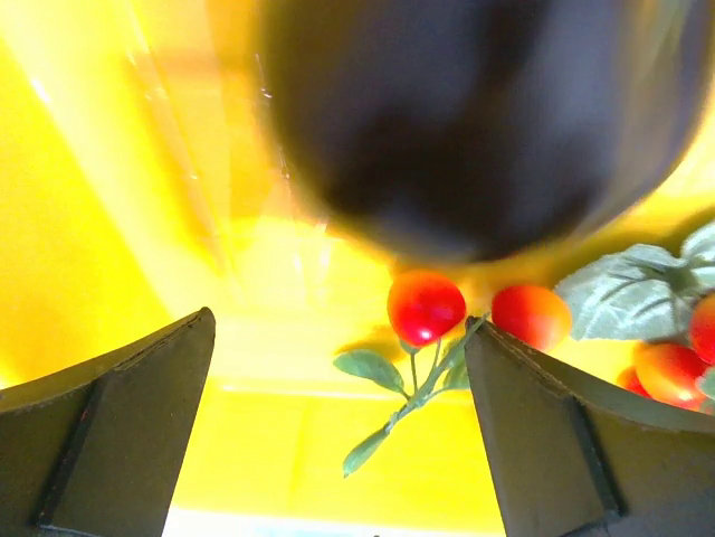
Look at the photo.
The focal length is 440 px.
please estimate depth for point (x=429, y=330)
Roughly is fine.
0.14 meters

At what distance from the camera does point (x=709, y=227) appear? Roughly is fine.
0.12 meters

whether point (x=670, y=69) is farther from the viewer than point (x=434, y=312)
No

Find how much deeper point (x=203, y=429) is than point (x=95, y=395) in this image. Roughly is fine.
0.13 meters

